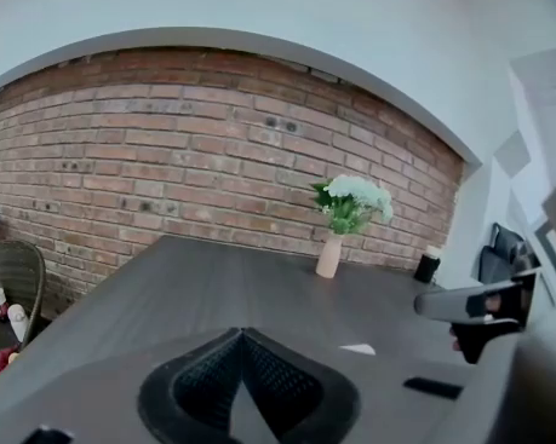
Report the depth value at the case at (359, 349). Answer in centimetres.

25.4

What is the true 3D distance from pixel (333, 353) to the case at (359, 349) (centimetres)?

5.4

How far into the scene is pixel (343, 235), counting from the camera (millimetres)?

508

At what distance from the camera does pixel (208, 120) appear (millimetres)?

535

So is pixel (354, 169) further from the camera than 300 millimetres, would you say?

yep

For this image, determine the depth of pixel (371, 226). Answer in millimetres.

754

